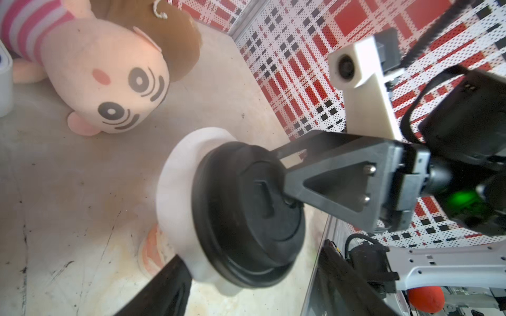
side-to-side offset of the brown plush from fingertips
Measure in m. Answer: left 0.123
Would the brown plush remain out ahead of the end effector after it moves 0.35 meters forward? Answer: no
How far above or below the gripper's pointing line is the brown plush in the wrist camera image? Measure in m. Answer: up 0.122
